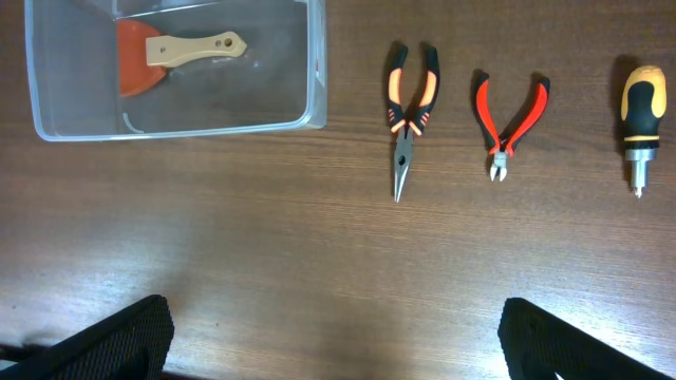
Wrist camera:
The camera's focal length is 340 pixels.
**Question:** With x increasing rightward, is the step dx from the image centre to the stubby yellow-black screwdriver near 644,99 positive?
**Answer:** Yes.

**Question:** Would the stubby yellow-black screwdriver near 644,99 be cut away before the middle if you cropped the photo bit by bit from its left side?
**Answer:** No.

